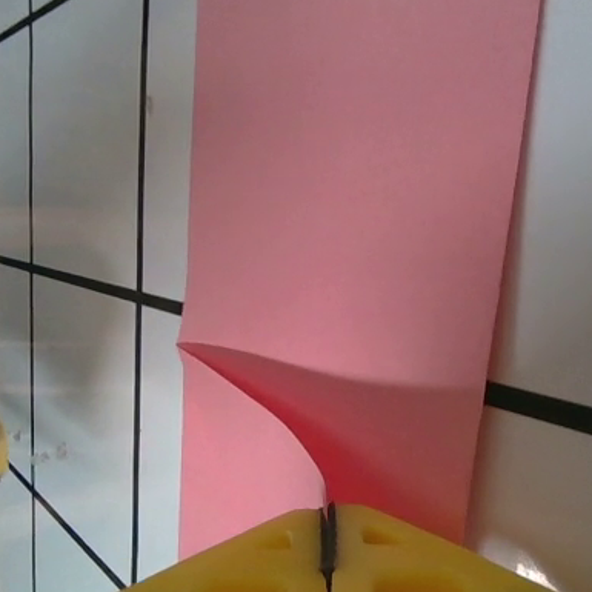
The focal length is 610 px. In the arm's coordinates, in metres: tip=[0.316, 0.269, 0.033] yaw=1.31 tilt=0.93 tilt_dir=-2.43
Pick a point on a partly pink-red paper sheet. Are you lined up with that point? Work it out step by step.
Partly pink-red paper sheet: pixel (366, 66)
Spot straight below the gripper: (418, 511)
Error right in the image ≈ -0.008 m
Error up in the image ≈ 0.081 m
Image right, in the arm's axes = (cos(yaw), sin(yaw)) = (cos(1.31), sin(1.31)) = (0.258, 0.966)
Image up, in the arm's axes = (-sin(yaw), cos(yaw)) = (-0.966, 0.258)
Move = error right × image right + error up × image up = -0.008 × (0.258, 0.966) + 0.081 × (-0.966, 0.258) = (-0.080, 0.013) m
New position = tip + move = (0.316, 0.269) + (-0.080, 0.013) = (0.236, 0.282) m
Distance to move = √((-0.080)² + 0.013²) = 0.081 m
Lined up (within 0.02 m)? 0.081 ≥ 0.02, so no
